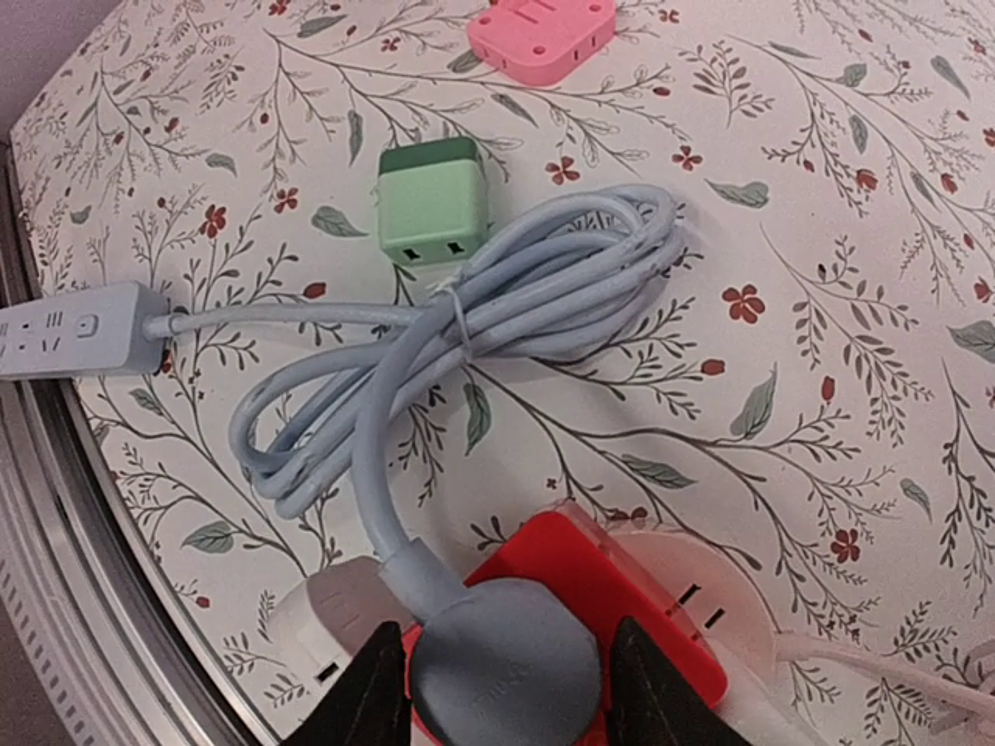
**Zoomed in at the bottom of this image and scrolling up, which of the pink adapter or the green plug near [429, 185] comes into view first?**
the green plug

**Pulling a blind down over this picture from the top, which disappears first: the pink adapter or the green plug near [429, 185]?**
the pink adapter

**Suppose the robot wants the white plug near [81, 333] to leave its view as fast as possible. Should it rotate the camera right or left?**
right

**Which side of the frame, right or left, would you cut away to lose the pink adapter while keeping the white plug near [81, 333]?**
right

